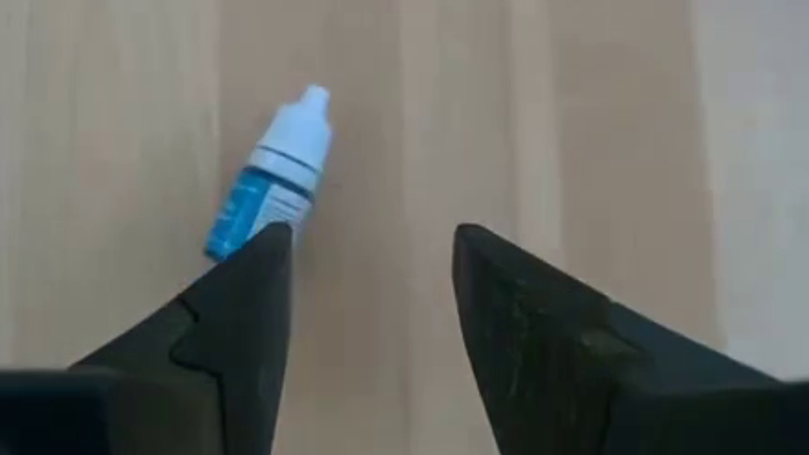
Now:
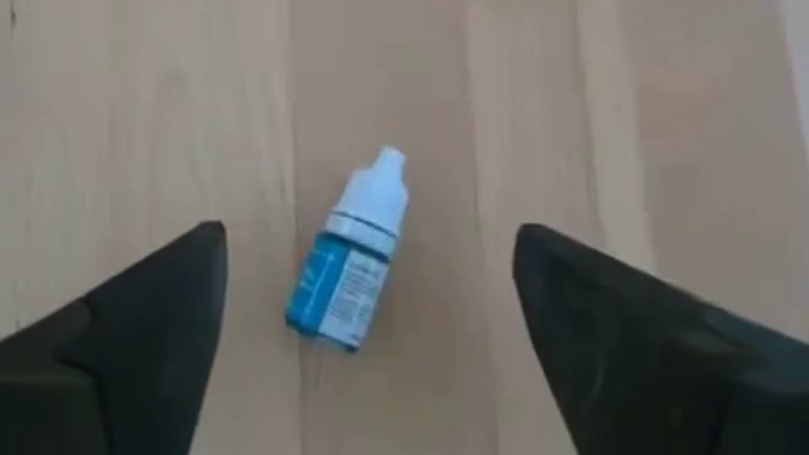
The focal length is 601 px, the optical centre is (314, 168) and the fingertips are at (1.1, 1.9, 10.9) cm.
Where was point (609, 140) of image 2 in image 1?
[526, 96]
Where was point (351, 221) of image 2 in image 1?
[274, 156]
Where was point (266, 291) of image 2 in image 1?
[187, 222]
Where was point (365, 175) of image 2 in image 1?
[291, 111]
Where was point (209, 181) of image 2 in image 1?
[129, 107]
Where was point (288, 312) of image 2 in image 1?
[207, 244]
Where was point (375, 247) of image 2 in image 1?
[297, 182]
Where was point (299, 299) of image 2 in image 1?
[219, 231]
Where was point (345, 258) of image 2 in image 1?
[266, 191]
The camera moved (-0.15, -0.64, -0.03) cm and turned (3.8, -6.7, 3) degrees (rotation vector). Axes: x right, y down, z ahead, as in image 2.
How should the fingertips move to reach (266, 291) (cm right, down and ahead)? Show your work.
Match in image 1: (187, 222)
Lens distortion: small
Corrected for the turn = (187, 222) rotated by (-3.8, 6.7, -3) degrees = (262, 266)
Parallax in y = 266 − 291 = -25 px
Pixels from centre = 266 − 168 = 98 px
Depth = (focal length × move down − pixels from centre × move ahead) ÷ parallax = (601 × (-0.64) − 98 × (-0.03)) ÷ (-25) = (-384.64 − (-2.94)) ÷ (-25) = -381.7 ÷ (-25) = 15.3 cm
Right of the camera = (x − centre x) × depth ÷ focal length = (266 − 314) × 15.3 ÷ 601 = -1.2 cm
Down from the camera = (y − centre y) × depth ÷ focal length = (291 − 168) × 15.3 ÷ 601 = 3.1 cm
Offset = (right, down, depth) − fingertips = (-1.2, 3.1, 15.3) − (1.1, 1.9, 10.9) = (-2.3, 1.2, 4.4) cm
Between the fingers? no
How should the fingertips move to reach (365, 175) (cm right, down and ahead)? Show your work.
Match in image 1: (291, 111)
Lens distortion: small
Corrected for the turn = (291, 111) rotated by (-3.8, 6.7, -3) degrees = (359, 150)
Parallax in y = 150 − 175 = -25 px
Pixels from centre = 150 − 168 = -18 px
Depth = (focal length × move down − pixels from centre × move ahead) ÷ parallax = (601 × (-0.64) − (-18) × (-0.03)) ÷ (-25) = (-384.64 − 0.54) ÷ (-25) = -385.18 ÷ (-25) = 15.4 cm
Right of the camera = (x − centre x) × depth ÷ focal length = (365 − 314) × 15.4 ÷ 601 = 1.3 cm
Down from the camera = (y − centre y) × depth ÷ focal length = (175 − 168) × 15.4 ÷ 601 = 0.2 cm
Offset = (right, down, depth) − fingertips = (1.3, 0.2, 15.4) − (1.1, 1.9, 10.9) = (0.2, -1.7, 4.5) cm
Between the fingers? no
